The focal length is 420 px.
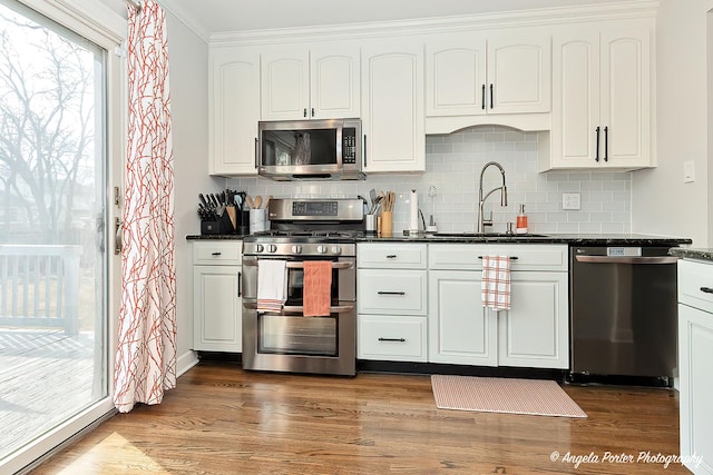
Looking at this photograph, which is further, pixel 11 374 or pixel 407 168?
pixel 407 168

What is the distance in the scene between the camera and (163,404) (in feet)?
7.93

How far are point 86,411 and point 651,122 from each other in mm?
3852

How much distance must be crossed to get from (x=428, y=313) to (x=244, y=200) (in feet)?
5.90

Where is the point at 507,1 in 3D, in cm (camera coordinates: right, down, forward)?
(101, -159, 283)

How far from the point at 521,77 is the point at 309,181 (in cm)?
180

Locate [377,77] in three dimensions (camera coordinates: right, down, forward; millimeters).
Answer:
(154, -1201, 3156)

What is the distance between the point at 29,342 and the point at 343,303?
1.68m

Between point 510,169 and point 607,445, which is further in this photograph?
point 510,169

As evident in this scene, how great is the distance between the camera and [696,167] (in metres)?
2.44

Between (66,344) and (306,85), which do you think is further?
(306,85)

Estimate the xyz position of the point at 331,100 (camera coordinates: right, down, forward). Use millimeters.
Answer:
(-191, -1043, 3209)

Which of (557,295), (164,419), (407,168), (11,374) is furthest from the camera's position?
(407,168)

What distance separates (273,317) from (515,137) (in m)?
2.31

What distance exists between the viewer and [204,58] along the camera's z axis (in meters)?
3.29

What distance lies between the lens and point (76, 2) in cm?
201

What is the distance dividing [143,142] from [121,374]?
1.24 metres

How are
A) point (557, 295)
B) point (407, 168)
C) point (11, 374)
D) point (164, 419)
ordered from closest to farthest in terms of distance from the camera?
point (11, 374) < point (164, 419) < point (557, 295) < point (407, 168)

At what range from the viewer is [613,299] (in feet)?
8.51

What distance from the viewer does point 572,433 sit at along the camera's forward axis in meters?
2.08

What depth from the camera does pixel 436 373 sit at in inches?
113

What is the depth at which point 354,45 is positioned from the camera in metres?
3.19

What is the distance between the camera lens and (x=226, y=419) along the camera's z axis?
2.23 meters
